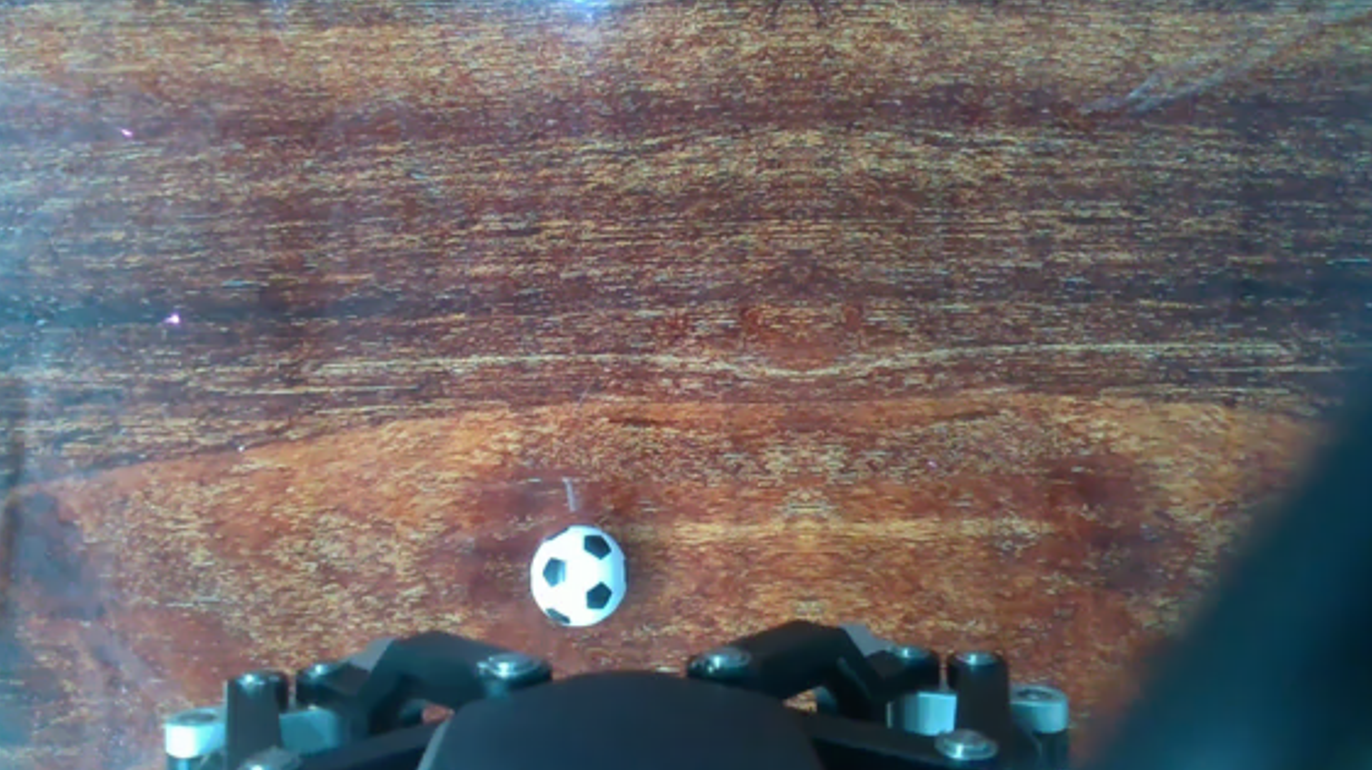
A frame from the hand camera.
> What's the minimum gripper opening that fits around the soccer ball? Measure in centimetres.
From the image, the width of the soccer ball is estimated at 3.3 cm.
